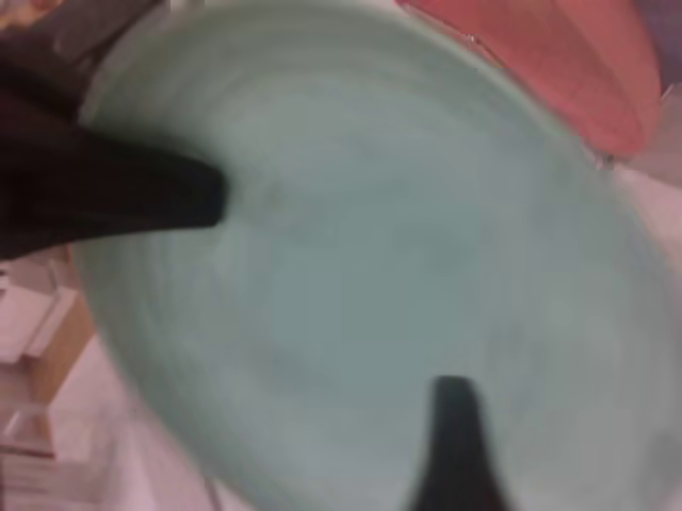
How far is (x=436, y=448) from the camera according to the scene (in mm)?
98

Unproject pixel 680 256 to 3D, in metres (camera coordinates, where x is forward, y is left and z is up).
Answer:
(0.279, -0.147, 0.002)

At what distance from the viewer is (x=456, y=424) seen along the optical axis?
0.342ft

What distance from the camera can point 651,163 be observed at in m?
0.301

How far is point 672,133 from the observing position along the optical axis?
298 mm

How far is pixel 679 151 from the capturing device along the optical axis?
0.293m

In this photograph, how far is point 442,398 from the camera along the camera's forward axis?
0.114 meters

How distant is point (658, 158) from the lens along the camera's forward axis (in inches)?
11.77

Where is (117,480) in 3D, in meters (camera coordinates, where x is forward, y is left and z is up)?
(0.545, 0.181, -0.183)

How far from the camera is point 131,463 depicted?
53.8 cm

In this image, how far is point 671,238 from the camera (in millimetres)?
283
